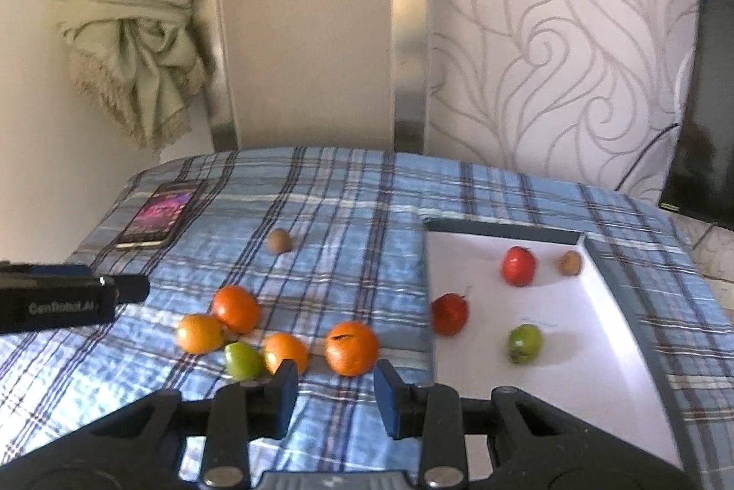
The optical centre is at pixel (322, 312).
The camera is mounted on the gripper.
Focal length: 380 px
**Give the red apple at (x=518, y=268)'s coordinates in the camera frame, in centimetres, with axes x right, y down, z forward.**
(16.1, -0.7, 30.2)

